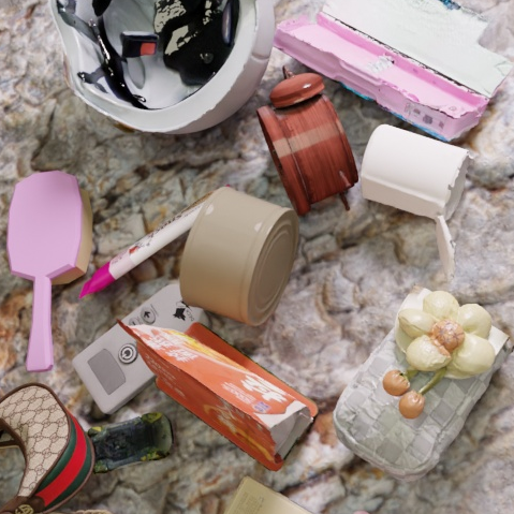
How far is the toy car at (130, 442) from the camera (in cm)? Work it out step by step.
Endpoints: (93, 450), (173, 431)
Physical span ≈ 8.4 cm
Span in pixels = √((173 - 93)² + (450 - 431)²) = 82 px
Focal length ≈ 980 px
Depth = focal length · physical span / span in pixels = 980 · 8.4 / 82 = 100.4 cm
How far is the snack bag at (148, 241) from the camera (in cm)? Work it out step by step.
Endpoints: (81, 291), (200, 210)
Physical span ≈ 15.6 cm
Span in pixels = √((200 - 81)² + (291 - 210)²) = 144 px
Depth = focal length · physical span / span in pixels = 980 · 15.6 / 144 = 106.2 cm
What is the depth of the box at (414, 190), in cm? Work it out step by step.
Endpoints: (448, 143), (448, 282)
Physical span ≈ 13.8 cm
Span in pixels = 282 - 143 = 139 px
Depth = focal length · physical span / span in pixels = 980 · 13.8 / 139 = 97.3 cm
